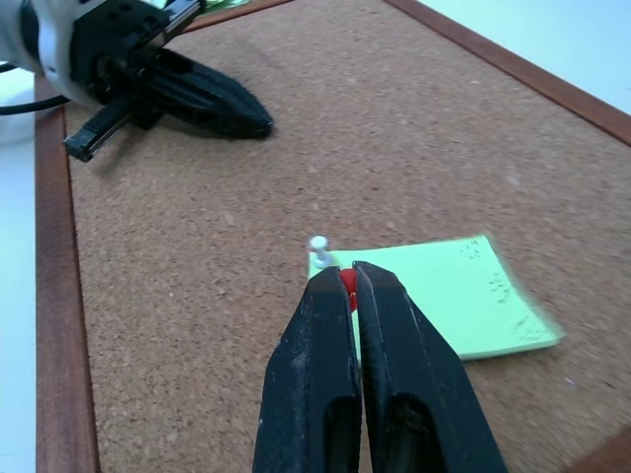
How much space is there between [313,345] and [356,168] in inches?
5.66

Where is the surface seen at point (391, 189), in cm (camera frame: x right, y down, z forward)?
(3.9, -2.3, 18.7)

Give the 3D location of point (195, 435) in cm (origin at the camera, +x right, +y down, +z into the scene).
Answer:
(-3.8, 6.5, 12.7)

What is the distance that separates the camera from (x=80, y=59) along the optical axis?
0.199 meters

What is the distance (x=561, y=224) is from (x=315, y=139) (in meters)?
0.126

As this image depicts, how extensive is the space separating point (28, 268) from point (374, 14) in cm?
29.3

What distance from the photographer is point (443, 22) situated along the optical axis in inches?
11.34

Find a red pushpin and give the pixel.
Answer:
[347, 282]

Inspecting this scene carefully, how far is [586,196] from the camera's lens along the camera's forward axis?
0.172 meters

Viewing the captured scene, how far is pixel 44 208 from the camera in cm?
20.1

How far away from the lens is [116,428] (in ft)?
0.428

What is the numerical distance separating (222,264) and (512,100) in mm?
186

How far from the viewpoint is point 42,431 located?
0.134 m

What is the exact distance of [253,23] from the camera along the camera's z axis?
0.316 meters

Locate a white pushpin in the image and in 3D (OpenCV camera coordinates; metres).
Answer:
(317, 243), at (0.003, 0.002, 0.152)

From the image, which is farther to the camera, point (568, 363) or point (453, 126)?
point (453, 126)

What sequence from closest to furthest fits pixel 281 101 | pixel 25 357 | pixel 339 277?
1. pixel 339 277
2. pixel 25 357
3. pixel 281 101

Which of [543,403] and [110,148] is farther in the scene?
[110,148]

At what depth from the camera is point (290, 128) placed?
0.224 metres
